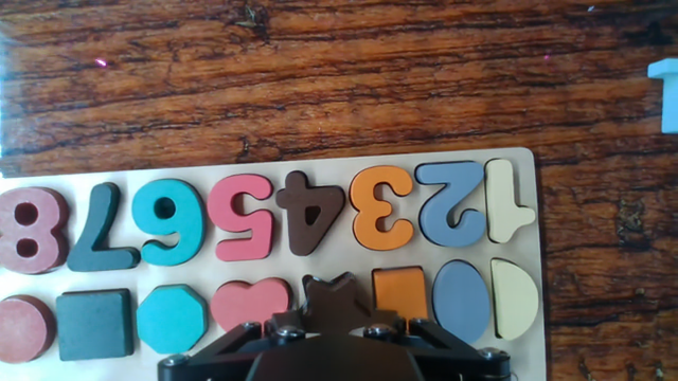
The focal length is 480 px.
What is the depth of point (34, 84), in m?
0.26
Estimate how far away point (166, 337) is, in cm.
24.4
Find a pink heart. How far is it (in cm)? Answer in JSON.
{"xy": [244, 303], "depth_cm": 24.5}
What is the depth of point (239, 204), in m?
0.25
